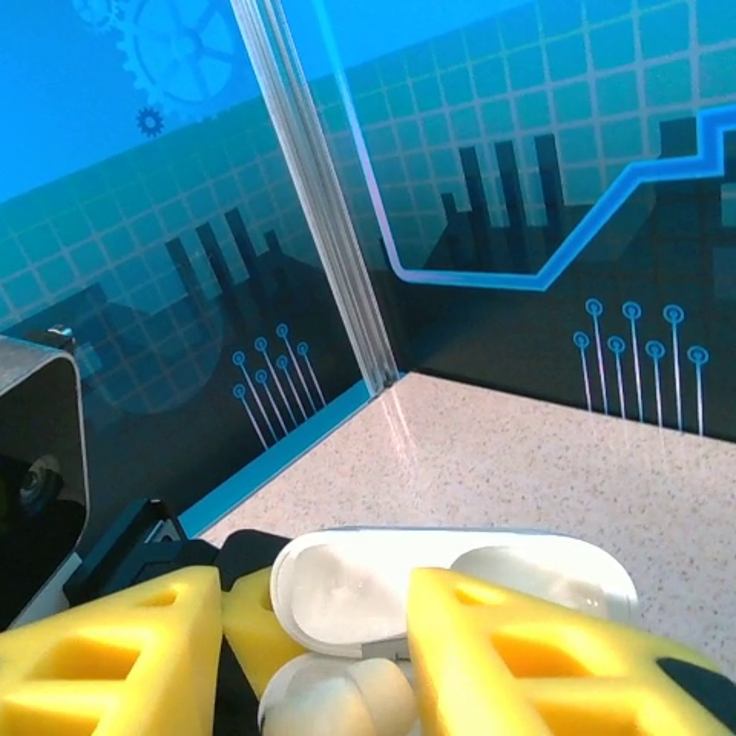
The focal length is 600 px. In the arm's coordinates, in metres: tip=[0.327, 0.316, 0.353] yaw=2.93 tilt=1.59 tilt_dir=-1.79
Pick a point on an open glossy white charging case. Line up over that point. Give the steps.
Open glossy white charging case: at (367, 591)
Where the gripper would land: (350, 675)
Offset right in the image ≈ 0.005 m
Offset up in the image ≈ 0.014 m
Image right, in the arm's axes = (cos(yaw), sin(yaw)) = (cos(2.93), sin(2.93)) = (-0.978, 0.210)
Image up, in the arm's axes = (-sin(yaw), cos(yaw)) = (-0.210, -0.978)
Move = offset right · image right + offset up · image up = 0.005 · (-0.978, 0.210) + 0.014 · (-0.210, -0.978) = (-0.008, -0.013) m
New position = tip + move = (0.327, 0.316) + (-0.008, -0.013) = (0.319, 0.303) m
Length of the move = √((-0.008)² + (-0.013)²) = 0.015 m
Lined up already (within 0.02 m)? 0.015 < 0.02, so yes
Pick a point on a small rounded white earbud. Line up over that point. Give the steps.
Small rounded white earbud: at (333, 698)
Where the gripper would land: (350, 675)
Offset right in the image ≈ -0.002 m
Offset up in the image ≈ -0.004 m
Image right, in the arm's axes = (cos(yaw), sin(yaw)) = (cos(2.93), sin(2.93)) = (-0.978, 0.210)
Image up, in the arm's axes = (-sin(yaw), cos(yaw)) = (-0.210, -0.978)
Move = offset right · image right + offset up · image up = -0.002 · (-0.978, 0.210) + (-0.004) · (-0.210, -0.978) = (0.003, 0.003) m
New position = tip + move = (0.327, 0.316) + (0.003, 0.003) = (0.330, 0.319) m
Length of the move = √(0.003² + 0.003²) = 0.004 m
Lined up already (within 0.02 m)? 0.004 < 0.02, so yes
